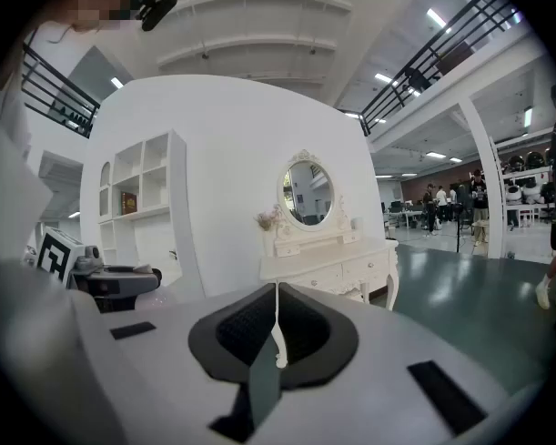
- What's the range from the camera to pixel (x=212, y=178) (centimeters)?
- About 106.8 cm
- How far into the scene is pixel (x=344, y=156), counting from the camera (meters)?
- About 1.186 m
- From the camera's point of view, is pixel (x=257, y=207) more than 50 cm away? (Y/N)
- Y
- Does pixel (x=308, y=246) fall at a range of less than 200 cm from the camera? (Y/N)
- Y
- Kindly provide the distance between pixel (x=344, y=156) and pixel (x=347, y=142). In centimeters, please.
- About 19.2 cm
